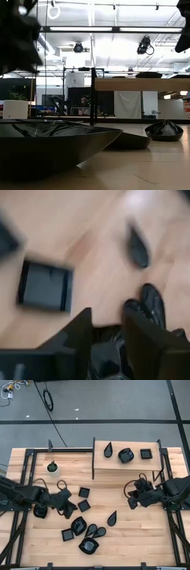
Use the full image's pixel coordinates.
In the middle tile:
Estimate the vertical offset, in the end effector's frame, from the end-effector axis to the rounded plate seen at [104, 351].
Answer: Down: 9.7cm.
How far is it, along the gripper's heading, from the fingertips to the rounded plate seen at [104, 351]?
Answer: ~7.9cm.
